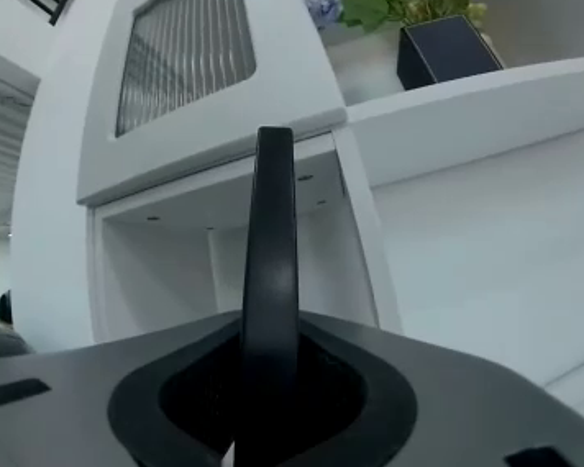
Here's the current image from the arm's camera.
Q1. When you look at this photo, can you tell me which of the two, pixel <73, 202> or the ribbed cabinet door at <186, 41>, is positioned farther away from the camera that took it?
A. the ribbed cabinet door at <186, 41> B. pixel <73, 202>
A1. B.

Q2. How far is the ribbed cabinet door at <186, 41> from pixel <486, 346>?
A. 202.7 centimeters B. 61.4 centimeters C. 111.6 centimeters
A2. B.

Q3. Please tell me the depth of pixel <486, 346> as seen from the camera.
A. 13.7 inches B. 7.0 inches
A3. A.

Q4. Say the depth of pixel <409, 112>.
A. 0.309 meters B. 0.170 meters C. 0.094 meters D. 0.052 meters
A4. B.

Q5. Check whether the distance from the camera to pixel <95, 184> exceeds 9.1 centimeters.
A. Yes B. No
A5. A.

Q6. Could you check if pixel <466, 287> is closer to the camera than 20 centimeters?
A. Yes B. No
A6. B.

